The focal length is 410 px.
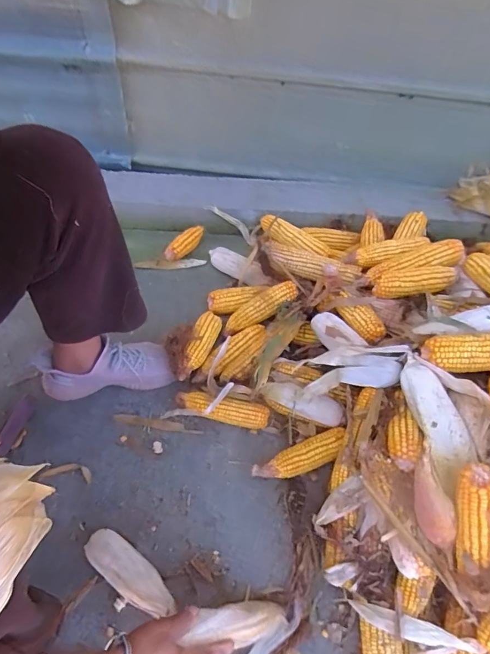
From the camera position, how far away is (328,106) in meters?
0.968

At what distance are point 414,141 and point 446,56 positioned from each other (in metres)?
0.167

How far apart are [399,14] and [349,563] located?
970mm

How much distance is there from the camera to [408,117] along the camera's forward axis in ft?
3.216

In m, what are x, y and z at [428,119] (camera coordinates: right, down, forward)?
(0.410, -0.460, 0.976)

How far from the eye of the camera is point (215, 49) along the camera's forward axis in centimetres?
88.2

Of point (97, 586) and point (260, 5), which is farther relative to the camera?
point (260, 5)

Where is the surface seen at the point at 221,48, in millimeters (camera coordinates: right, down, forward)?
(-50, -561, 877)

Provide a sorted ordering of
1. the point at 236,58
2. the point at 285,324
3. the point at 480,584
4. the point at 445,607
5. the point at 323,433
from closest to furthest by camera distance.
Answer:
the point at 480,584
the point at 445,607
the point at 323,433
the point at 285,324
the point at 236,58

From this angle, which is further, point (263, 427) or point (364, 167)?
point (364, 167)

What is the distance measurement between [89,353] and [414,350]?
516 millimetres

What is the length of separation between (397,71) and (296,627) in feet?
3.461

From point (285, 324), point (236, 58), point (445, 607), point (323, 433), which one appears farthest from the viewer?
point (236, 58)

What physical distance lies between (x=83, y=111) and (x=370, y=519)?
3.420 feet

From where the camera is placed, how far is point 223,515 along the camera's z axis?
2.111 ft

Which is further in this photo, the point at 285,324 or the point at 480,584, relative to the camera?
the point at 285,324

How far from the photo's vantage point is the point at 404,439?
22.37 inches

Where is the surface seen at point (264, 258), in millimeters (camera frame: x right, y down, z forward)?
(39, -135, 842)

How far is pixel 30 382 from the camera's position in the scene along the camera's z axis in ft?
2.439

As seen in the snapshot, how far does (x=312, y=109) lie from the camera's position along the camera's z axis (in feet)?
3.205

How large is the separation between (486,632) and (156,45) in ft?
3.813

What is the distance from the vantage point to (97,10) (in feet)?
2.845

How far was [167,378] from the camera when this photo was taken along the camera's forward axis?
2.464 ft
